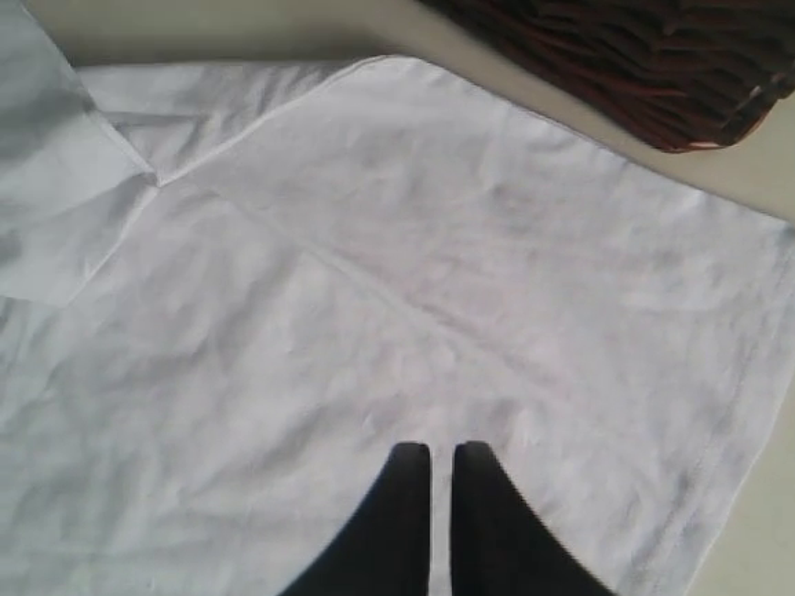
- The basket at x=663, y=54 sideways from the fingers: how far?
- Right: 8.1 centimetres.
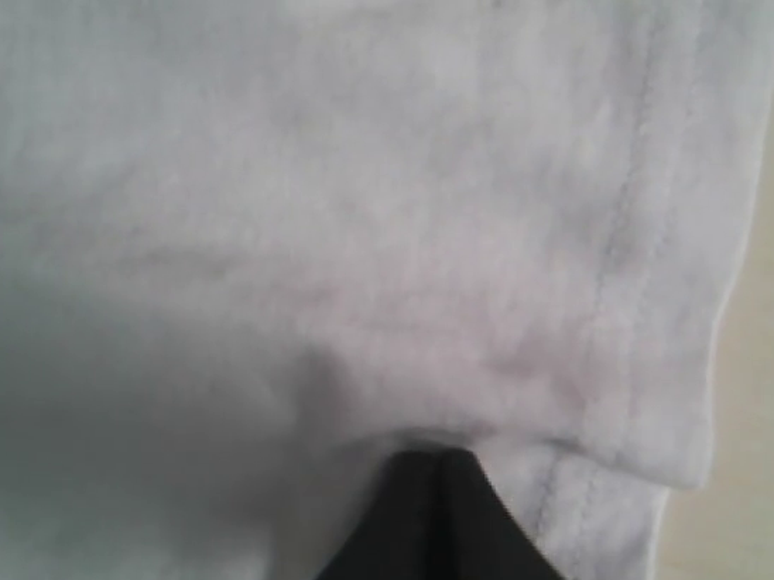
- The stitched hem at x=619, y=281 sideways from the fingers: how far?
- Right: 3.1 centimetres.
